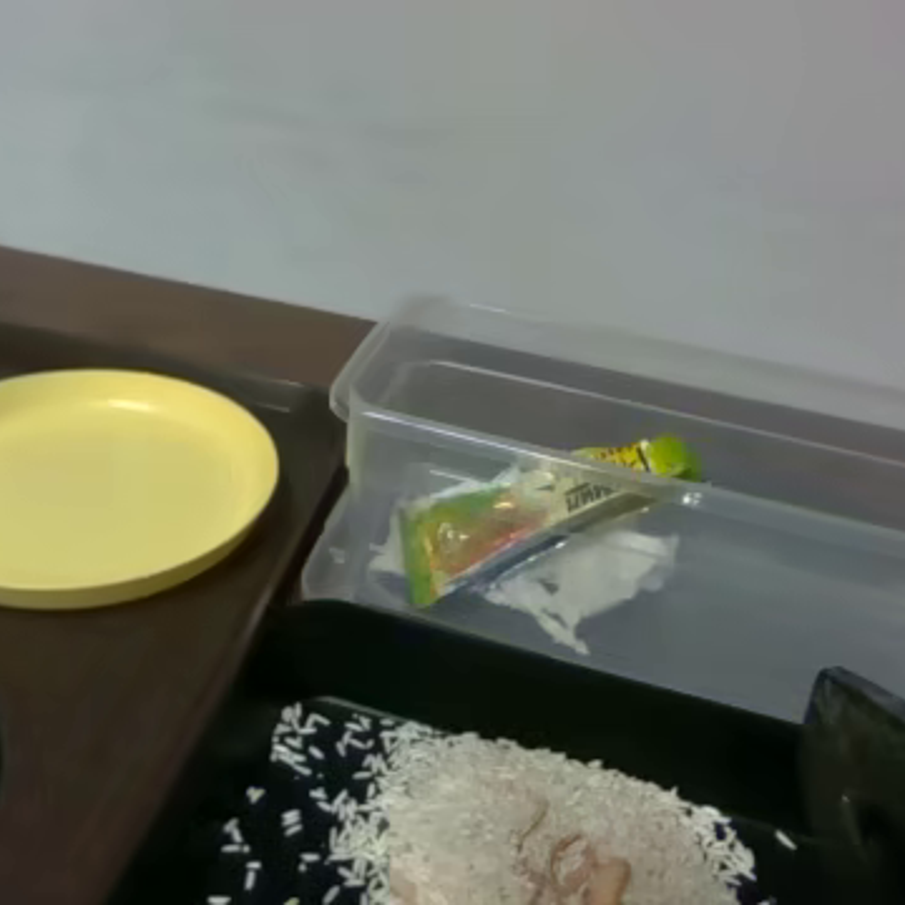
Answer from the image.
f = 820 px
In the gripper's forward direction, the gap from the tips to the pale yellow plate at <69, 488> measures 11.0 inches.
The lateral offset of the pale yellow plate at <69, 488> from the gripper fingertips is 6.1 inches left.
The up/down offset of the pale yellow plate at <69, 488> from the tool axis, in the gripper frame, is 4.3 inches down.
